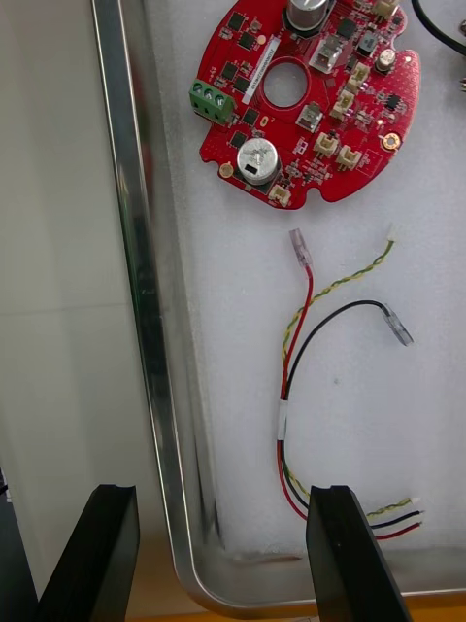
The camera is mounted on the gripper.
Input: Which would the camera see as farther away: the metal tray at <145, 292> or the surface at <103, 393>?
A: the surface at <103, 393> B: the metal tray at <145, 292>
Output: A
Input: Camera distance of the bench at <49, 243>?
A: 186 mm B: 709 mm C: 1384 mm D: 363 mm
Output: A
Input: Is the surface at <408, 475> farther from the camera than the surface at <45, 93>?
A: No B: Yes
Output: B
Input: Could you figure out which of the surface at <138, 469> and the surface at <225, 228> is farther away?
A: the surface at <225, 228> B: the surface at <138, 469>
Output: B
Input: Which is nearest the camera out of the surface at <407, 129> and the surface at <286, 562>?
A: the surface at <407, 129> B: the surface at <286, 562>
Output: A
Input: Say the depth of the round red circuit board at <306, 97>.
A: 157 mm B: 81 mm C: 42 mm D: 302 mm
Output: A
